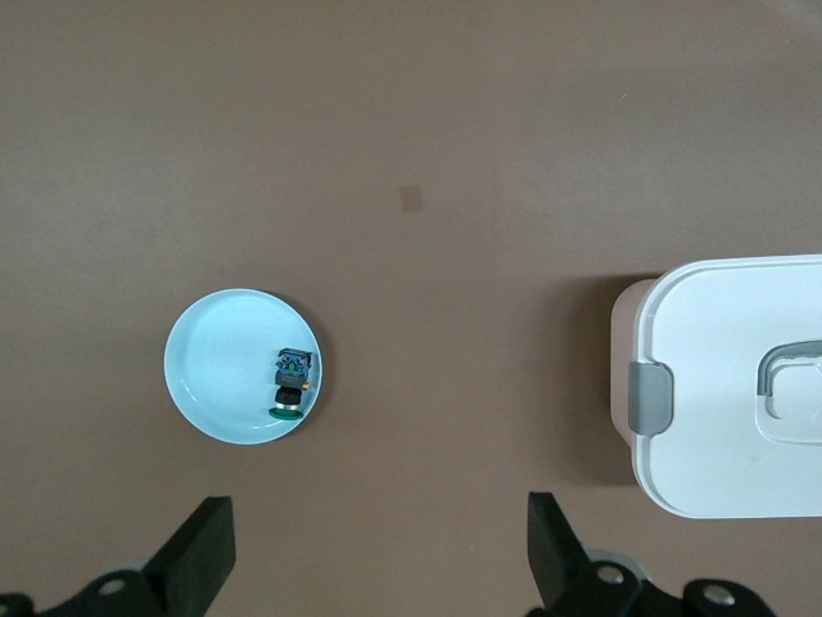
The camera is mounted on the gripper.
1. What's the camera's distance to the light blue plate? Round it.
The camera is 23 in from the light blue plate.
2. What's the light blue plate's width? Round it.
It's about 7 in across.
